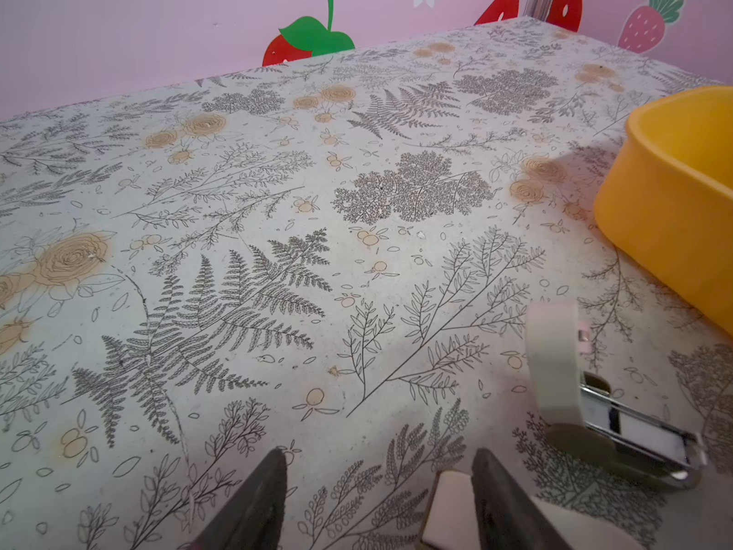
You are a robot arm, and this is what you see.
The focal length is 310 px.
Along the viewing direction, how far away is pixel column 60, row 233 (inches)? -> 9.0 in.
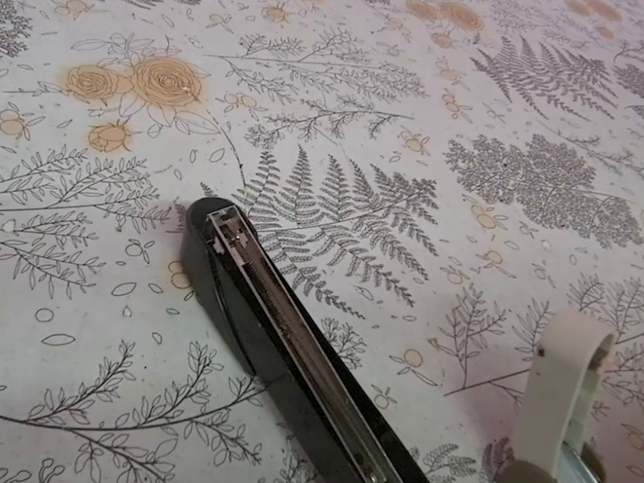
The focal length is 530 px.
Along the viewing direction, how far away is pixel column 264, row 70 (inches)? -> 13.0 in.
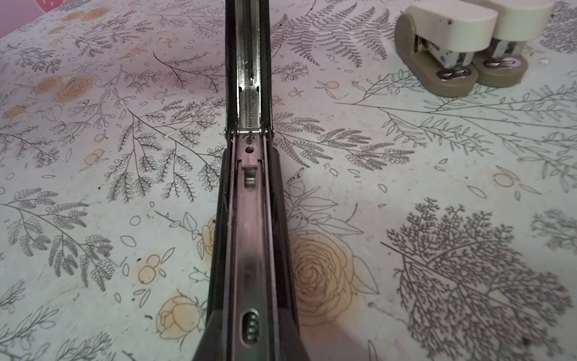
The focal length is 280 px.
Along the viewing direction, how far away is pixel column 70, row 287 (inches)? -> 5.0 in.
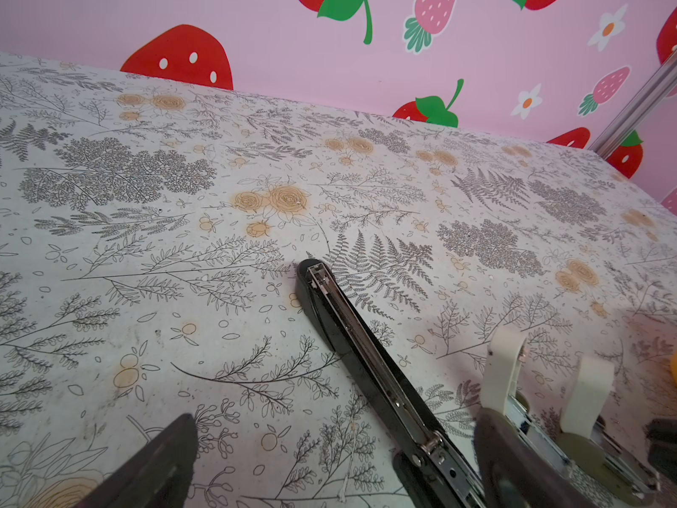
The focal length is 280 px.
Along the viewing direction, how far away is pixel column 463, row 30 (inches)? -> 19.2 in.
